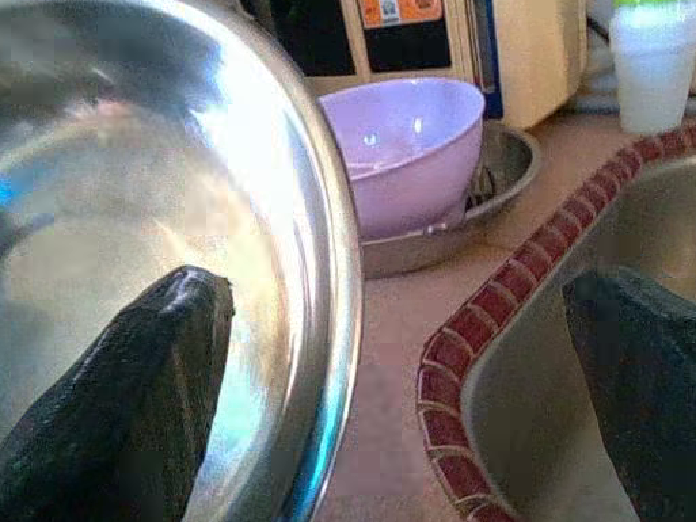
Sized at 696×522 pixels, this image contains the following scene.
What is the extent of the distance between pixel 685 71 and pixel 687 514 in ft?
1.152

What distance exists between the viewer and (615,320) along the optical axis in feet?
0.269

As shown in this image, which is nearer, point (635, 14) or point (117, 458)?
point (117, 458)

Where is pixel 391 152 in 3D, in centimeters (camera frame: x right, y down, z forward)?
(2.6, -6.4, 32.1)

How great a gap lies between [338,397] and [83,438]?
0.122 feet

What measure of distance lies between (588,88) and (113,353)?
467 millimetres

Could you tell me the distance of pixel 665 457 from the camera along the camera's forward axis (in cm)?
7.2

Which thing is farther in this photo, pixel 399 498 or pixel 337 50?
pixel 337 50

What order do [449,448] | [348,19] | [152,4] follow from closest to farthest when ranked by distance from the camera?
[152,4], [449,448], [348,19]

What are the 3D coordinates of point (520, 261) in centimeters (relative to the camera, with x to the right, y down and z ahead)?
(8.5, 0.0, 26.8)

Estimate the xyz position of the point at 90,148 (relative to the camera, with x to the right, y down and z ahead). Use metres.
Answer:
(-0.072, -0.032, 0.154)

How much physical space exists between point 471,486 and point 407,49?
0.985ft

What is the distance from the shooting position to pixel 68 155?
15.6 cm

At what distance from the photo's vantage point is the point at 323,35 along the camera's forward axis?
0.418 m

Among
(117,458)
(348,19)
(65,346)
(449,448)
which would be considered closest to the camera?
(117,458)

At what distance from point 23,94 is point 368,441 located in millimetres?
149

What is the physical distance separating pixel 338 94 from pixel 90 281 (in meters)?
0.232

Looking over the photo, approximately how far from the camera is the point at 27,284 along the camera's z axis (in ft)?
0.508

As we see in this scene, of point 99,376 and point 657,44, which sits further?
point 657,44

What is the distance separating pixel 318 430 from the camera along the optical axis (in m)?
0.086

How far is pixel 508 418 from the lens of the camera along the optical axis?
241 mm

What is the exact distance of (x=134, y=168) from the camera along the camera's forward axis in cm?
15.1

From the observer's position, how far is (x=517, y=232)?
11.30 inches
